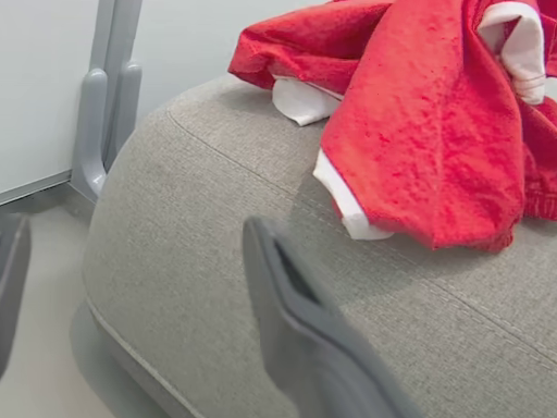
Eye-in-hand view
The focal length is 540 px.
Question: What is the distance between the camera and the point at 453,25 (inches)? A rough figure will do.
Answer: About 14in.

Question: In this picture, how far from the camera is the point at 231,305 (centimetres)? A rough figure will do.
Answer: About 40cm.

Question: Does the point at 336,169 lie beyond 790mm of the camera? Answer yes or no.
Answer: No.

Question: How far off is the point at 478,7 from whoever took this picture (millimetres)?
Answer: About 370mm.

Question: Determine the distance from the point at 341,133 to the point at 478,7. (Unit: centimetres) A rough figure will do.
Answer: About 12cm.

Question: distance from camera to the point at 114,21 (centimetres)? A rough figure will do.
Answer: About 67cm.

